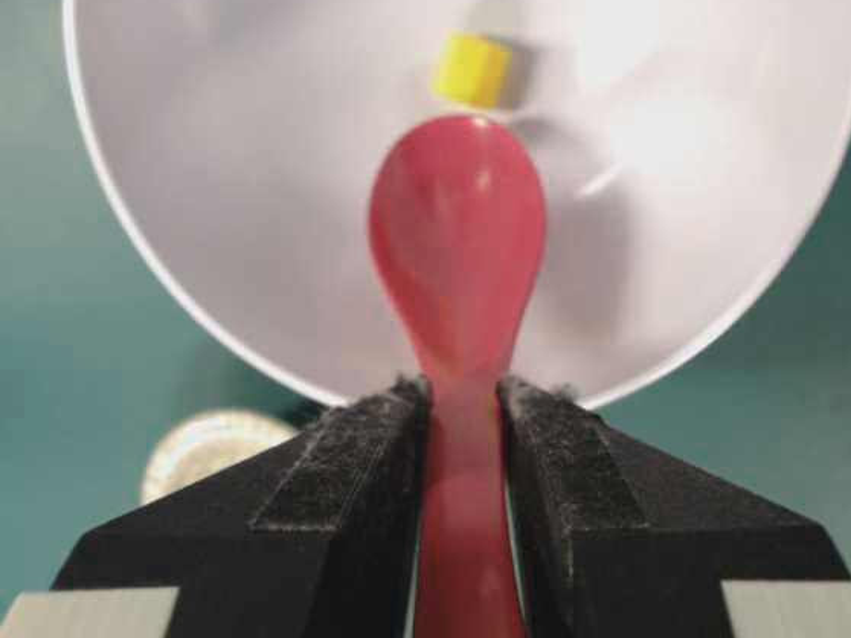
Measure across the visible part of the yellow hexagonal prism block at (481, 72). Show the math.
Physical size ≈ 1.6 cm
Endpoints: (439, 60), (508, 81)
Size in the image = √((508 − 439)² + (81 − 60)²) = 72 px
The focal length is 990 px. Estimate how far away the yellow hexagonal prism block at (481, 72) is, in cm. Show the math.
Depth = focal length × physical size ÷ size in the image = 990 × 1.6 ÷ 72 = 22.0 cm
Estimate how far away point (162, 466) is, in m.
0.25
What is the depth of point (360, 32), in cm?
22.9
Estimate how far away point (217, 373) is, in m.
0.29
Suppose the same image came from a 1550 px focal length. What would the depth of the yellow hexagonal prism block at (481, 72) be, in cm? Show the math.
Depth = focal length × physical size ÷ size in the image = 1550 × 1.6 ÷ 72 = 34.4 cm
